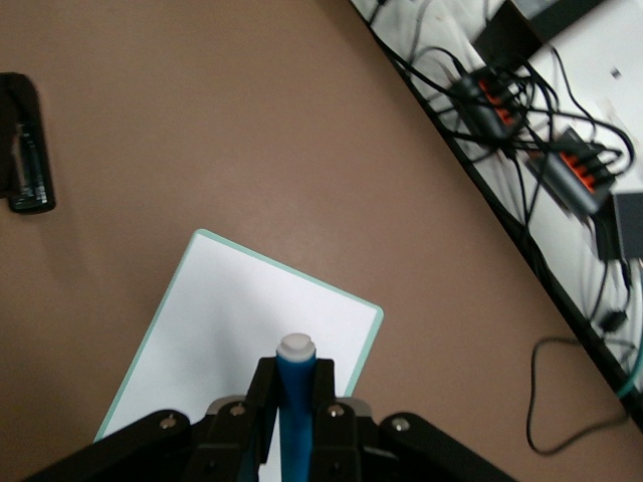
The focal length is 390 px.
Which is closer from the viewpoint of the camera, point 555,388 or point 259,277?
point 259,277

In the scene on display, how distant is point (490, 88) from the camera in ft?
1.450

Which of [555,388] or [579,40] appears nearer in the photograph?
[555,388]

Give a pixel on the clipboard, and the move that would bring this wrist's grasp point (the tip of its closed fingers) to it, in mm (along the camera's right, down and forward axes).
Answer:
[241,345], offset (-75, 48, 243)

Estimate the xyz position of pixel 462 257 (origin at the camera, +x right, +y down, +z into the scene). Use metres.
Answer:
(0.161, 0.017, 0.452)

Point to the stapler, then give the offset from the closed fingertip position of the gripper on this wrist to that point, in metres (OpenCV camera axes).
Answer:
(26, 144), offset (-0.282, -0.157, 0.215)

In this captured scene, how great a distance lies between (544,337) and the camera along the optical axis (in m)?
0.457

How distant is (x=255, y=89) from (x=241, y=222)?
0.151m

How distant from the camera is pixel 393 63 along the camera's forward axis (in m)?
0.465

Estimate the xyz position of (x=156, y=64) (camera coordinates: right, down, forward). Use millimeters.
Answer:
(-184, -195, 422)

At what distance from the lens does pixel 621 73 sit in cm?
49.3

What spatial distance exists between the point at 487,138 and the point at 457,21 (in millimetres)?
161

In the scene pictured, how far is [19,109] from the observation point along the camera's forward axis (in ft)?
1.203

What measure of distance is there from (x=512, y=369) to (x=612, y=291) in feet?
0.531

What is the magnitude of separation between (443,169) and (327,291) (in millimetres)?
199

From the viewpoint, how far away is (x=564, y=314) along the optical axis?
18.46 inches

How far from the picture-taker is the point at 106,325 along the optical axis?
39.2cm

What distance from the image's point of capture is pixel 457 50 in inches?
18.61

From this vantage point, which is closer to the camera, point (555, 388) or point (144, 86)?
point (144, 86)

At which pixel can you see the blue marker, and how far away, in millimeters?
[296, 398], 148 millimeters
